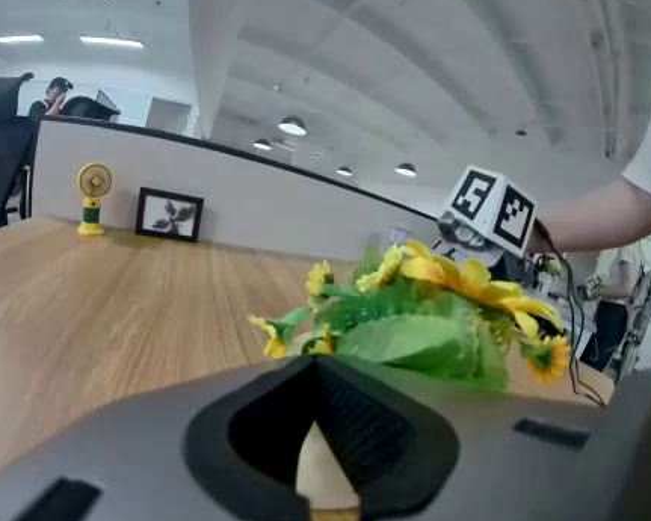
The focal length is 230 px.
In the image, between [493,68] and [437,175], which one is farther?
[437,175]

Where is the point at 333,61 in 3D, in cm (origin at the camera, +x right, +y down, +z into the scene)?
(17.8, -336.2, 304.8)

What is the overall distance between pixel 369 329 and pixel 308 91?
17.336 ft

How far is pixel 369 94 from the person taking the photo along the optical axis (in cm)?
381.0

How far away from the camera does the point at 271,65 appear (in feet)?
10.807

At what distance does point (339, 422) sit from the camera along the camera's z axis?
0.281 feet

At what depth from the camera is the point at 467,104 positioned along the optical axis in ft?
10.789

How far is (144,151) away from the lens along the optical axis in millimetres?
404

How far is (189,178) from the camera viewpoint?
1.565 feet

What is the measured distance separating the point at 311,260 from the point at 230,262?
258 millimetres

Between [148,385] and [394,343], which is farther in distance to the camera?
[148,385]

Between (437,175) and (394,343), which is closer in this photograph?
(394,343)

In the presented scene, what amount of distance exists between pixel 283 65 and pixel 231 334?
4782 millimetres

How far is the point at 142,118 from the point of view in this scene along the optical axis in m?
3.022

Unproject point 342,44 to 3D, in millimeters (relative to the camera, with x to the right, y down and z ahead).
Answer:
(309, -3291, 2630)

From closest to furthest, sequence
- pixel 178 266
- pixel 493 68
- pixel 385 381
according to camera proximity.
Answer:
pixel 385 381
pixel 178 266
pixel 493 68

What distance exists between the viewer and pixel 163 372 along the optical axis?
16.0cm

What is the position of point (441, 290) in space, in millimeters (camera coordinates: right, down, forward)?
(68, 18, 126)

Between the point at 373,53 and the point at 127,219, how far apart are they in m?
4.040

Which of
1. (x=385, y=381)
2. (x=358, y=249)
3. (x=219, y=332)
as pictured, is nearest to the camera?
(x=385, y=381)

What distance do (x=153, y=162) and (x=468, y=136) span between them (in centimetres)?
598.0

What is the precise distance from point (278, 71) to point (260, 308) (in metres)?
4.895

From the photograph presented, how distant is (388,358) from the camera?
11.3 centimetres
